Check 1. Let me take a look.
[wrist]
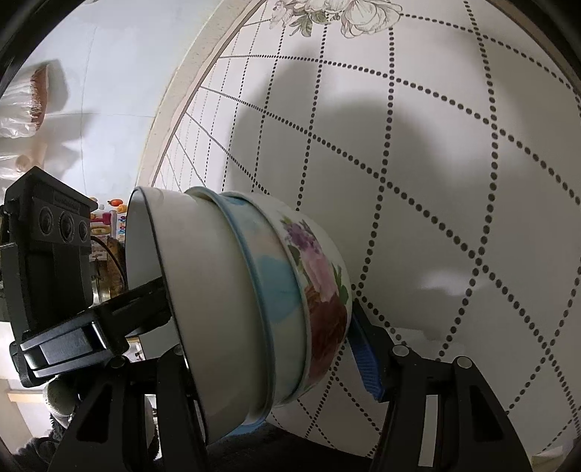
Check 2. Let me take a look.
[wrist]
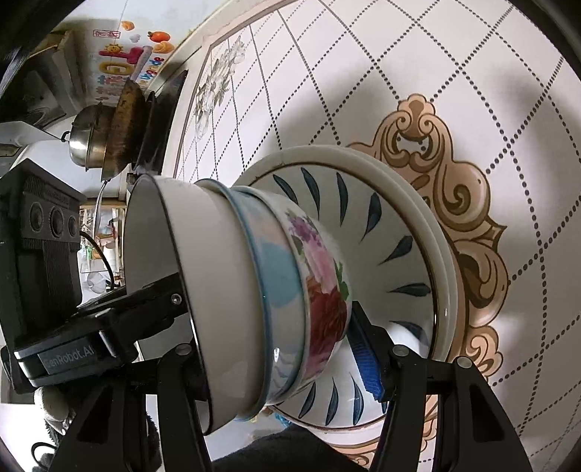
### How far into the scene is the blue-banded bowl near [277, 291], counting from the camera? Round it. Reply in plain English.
Estimated at 7 centimetres.

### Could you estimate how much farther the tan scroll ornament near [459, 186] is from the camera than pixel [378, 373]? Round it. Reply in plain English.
Roughly 4 centimetres.

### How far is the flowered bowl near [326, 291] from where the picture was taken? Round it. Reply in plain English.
It's 8 centimetres away.

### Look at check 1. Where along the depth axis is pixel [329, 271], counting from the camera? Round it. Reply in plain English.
Somewhere near 9 centimetres.

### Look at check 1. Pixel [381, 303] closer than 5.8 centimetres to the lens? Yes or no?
no

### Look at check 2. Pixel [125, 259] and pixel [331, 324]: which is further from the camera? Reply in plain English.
Pixel [125, 259], I'd say.

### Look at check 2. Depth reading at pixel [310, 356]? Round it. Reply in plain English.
Estimated at 8 centimetres.

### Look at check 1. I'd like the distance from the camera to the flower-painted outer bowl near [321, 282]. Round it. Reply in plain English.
Estimated at 8 centimetres.

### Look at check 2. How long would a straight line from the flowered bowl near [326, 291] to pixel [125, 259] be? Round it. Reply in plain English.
The distance is about 12 centimetres.

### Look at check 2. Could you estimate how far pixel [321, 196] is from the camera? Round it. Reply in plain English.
Roughly 14 centimetres.

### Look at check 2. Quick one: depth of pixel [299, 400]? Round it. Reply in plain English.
I'd estimate 15 centimetres.

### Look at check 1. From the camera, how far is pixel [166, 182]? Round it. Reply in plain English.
Its depth is about 44 centimetres.

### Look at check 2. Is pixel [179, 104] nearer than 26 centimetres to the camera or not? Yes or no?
no

